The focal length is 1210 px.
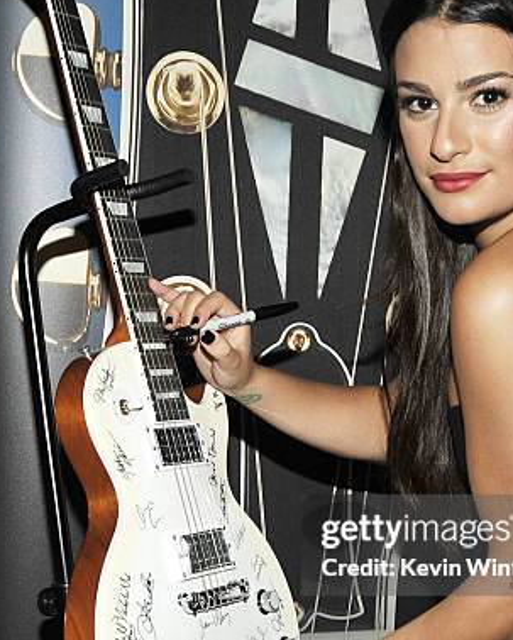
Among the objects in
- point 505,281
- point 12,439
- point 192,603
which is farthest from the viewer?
point 12,439

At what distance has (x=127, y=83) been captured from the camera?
2098 millimetres

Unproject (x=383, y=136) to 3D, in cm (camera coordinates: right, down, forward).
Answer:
(25, -36, 236)

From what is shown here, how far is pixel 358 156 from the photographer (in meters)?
2.34

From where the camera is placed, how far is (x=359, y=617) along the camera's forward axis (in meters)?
2.37

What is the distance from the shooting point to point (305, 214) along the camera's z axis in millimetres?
2288

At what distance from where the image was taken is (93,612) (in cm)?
156

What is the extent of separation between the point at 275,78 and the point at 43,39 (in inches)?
17.3

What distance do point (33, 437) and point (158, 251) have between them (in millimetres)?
390

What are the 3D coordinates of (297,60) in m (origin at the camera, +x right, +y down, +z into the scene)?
(0.08, -0.48, 2.26)

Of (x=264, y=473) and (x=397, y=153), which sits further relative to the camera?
(x=264, y=473)

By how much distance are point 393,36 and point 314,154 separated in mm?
736

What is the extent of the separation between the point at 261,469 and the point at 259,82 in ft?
2.34

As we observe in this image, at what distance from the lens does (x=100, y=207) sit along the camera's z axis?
178cm

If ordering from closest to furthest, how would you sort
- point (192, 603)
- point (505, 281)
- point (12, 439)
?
point (505, 281), point (192, 603), point (12, 439)

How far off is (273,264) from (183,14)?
0.47 meters

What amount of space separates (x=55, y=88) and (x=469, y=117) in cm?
85

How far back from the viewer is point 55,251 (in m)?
2.08

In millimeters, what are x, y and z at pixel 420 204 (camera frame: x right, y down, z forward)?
(236, -166, 1734)

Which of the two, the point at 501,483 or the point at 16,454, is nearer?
the point at 501,483

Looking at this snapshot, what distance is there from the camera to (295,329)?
2.30 meters

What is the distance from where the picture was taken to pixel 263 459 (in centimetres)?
225

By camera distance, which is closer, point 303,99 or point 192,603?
point 192,603
